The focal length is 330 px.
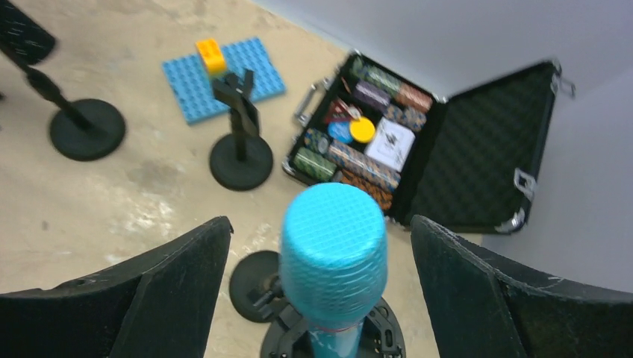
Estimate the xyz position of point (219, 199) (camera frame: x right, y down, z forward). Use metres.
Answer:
(-0.174, 0.027, 0.545)

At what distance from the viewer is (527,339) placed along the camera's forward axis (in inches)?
2.60

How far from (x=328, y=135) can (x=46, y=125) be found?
46.7 centimetres

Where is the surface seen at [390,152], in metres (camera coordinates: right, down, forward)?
(0.126, -0.058, 0.607)

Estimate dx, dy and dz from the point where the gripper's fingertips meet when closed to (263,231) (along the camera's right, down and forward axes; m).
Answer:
(-0.096, 0.054, 0.394)

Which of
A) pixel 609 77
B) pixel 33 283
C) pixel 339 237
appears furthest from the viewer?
pixel 609 77

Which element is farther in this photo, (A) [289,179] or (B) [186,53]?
(B) [186,53]

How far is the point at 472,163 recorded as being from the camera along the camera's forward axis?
1.671 ft

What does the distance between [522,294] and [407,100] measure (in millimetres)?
612

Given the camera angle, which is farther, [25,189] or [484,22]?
[484,22]

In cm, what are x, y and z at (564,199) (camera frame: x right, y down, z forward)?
(39.1, 2.6, 51.8)

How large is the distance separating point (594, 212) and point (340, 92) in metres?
0.450

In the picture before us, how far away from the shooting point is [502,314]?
2.93 inches

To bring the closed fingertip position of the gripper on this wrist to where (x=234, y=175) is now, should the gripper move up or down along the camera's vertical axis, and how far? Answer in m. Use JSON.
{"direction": "up", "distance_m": 0.039}

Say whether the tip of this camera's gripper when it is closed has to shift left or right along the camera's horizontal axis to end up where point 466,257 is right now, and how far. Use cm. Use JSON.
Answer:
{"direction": "right", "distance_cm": 4.4}

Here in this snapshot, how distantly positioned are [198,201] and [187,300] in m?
0.465

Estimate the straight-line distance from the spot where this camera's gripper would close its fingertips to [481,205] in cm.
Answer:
36.6

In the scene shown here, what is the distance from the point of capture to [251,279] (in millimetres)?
502

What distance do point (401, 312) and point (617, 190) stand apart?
35.9 cm

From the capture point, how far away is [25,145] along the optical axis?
20.02 inches

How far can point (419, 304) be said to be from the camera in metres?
0.557

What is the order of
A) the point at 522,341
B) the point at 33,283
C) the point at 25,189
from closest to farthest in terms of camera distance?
the point at 522,341 < the point at 33,283 < the point at 25,189

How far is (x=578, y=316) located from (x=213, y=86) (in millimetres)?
371

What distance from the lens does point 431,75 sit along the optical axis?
694 millimetres

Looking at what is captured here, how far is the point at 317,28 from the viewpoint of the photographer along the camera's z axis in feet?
2.294

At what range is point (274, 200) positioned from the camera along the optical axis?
563mm

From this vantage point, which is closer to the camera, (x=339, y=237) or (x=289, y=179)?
(x=339, y=237)
